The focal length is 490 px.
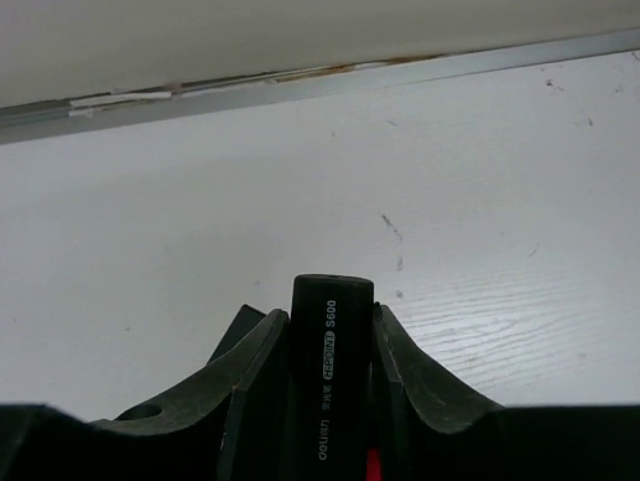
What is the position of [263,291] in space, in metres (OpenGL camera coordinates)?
(-0.037, -0.033, -0.319)

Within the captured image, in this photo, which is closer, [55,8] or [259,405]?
[259,405]

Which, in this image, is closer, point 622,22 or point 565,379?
point 565,379

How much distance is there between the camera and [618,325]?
11.48 inches

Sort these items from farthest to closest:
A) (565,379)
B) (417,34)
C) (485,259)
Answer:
(417,34)
(485,259)
(565,379)

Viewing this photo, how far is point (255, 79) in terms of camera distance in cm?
40.6

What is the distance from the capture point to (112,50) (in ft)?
1.222

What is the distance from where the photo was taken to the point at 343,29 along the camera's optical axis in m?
0.383

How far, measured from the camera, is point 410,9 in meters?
0.375

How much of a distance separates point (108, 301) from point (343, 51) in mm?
261

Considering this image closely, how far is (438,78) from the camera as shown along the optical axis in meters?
0.385

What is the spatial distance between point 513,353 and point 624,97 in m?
0.228

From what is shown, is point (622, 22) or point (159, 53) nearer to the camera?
point (159, 53)

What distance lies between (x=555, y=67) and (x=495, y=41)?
0.057 m

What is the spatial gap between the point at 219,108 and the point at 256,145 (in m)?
0.049

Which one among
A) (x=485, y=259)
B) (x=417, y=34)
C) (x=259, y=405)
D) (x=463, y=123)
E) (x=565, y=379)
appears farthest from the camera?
(x=417, y=34)

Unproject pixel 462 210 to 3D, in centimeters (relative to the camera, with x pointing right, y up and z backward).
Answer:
(9.8, 2.1, -33.4)

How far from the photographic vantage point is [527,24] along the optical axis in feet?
1.313

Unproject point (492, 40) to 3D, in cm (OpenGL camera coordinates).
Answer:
(14.6, 16.9, -40.9)

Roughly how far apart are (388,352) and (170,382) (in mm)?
230

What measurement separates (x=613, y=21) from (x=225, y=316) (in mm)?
400

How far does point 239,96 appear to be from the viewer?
1.293ft

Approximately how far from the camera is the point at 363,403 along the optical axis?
13.7 cm
